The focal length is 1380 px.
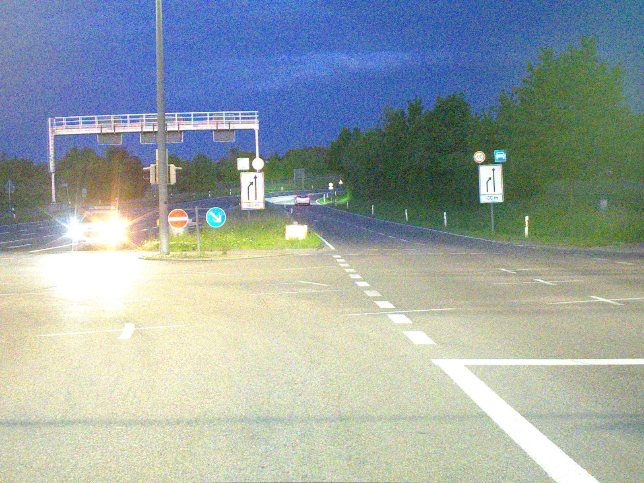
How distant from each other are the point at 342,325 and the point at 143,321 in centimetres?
279

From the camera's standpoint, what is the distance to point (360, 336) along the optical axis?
16.7m

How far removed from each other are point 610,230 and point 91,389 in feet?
143

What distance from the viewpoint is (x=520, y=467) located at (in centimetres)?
828

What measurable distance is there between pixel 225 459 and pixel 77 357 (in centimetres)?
628

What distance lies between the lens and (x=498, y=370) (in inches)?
520

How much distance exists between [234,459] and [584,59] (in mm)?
64934

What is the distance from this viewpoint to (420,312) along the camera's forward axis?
68.1 feet

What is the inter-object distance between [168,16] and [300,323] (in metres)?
26.4

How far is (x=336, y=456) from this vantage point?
8.59m

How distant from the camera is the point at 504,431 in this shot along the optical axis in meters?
9.57

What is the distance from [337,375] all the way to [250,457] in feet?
14.3

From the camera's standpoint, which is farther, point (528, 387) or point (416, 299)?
point (416, 299)

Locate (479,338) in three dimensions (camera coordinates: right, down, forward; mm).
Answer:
(1886, 1157, 16585)

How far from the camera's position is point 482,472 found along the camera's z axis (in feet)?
26.7

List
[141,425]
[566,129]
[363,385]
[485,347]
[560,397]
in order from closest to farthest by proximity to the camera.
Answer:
[141,425]
[560,397]
[363,385]
[485,347]
[566,129]

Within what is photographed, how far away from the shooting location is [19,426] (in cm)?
972

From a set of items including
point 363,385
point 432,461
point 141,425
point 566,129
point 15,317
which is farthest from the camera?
point 566,129

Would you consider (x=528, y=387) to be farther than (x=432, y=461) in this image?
Yes

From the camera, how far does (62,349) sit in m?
15.2

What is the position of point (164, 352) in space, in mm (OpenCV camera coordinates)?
(-1703, 1196, 14935)

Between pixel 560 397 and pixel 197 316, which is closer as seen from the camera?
pixel 560 397

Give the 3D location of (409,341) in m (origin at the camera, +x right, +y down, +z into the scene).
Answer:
(1.01, 1.16, 16.03)
